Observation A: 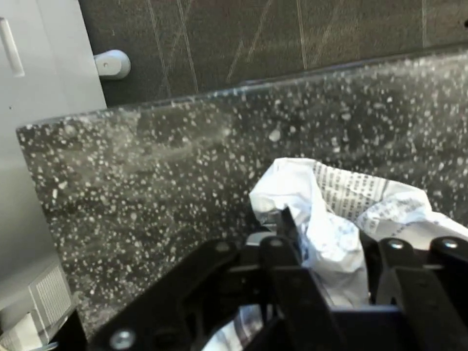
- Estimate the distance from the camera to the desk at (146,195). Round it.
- 18 centimetres
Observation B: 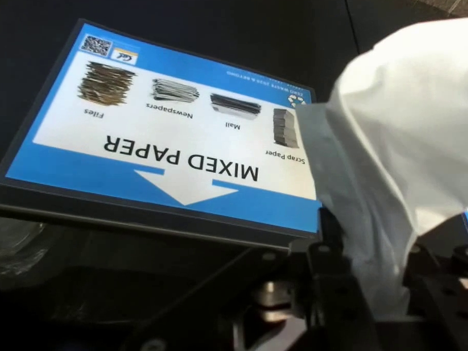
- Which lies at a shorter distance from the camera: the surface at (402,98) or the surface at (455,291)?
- the surface at (455,291)
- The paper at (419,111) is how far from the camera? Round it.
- 13 centimetres
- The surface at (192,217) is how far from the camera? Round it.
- 34 centimetres
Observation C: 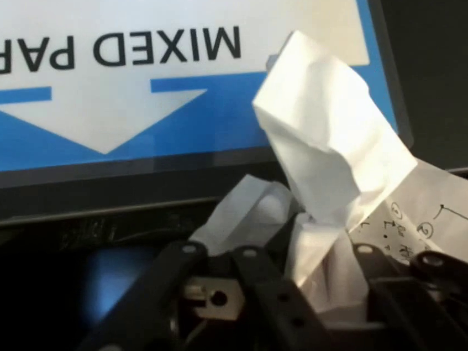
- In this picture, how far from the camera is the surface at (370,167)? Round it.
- 13 centimetres
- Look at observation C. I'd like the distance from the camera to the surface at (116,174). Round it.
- 18 centimetres
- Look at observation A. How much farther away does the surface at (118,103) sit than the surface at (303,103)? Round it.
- 91 centimetres
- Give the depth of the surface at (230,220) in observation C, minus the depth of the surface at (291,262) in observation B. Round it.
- 3 centimetres
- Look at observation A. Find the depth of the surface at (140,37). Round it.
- 101 centimetres
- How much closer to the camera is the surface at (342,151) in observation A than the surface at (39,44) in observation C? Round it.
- 3 centimetres
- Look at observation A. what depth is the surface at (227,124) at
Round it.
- 17 centimetres
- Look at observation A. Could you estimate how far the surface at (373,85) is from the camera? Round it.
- 16 centimetres
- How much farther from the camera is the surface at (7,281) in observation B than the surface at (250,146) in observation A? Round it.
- 29 centimetres
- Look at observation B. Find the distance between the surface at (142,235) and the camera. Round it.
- 33 centimetres
